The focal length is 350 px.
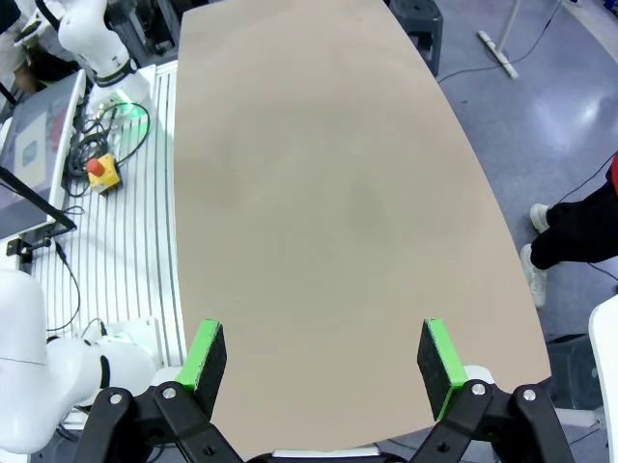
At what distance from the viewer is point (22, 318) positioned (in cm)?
31.8

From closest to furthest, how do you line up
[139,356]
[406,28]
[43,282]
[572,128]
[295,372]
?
[295,372] → [139,356] → [43,282] → [406,28] → [572,128]

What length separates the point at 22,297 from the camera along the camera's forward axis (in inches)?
12.92

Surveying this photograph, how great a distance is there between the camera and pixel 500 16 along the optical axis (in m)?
2.16

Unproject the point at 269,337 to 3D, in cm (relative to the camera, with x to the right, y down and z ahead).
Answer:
(-6.5, 15.5, 54.0)

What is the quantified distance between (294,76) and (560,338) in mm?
1424

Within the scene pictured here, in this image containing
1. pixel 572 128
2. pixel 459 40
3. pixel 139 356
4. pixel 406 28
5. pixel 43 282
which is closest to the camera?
pixel 139 356

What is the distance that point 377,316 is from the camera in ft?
1.78

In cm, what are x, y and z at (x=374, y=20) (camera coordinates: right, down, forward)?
(17.2, -59.3, 81.0)

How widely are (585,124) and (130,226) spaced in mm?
2569

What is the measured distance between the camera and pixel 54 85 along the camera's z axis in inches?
37.23

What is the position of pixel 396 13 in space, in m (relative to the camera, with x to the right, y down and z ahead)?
(0.449, -1.181, 1.532)

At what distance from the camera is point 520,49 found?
200.1 cm

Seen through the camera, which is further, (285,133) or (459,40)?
(459,40)

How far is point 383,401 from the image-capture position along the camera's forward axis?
0.49 metres

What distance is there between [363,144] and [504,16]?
269.1cm

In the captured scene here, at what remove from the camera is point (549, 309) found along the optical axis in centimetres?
136.1

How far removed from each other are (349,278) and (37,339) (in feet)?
1.56

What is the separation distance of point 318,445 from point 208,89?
0.76m

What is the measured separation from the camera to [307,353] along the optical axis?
0.53m

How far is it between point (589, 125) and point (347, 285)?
2310 mm

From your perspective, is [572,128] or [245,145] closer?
[245,145]

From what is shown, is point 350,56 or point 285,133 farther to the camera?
point 350,56
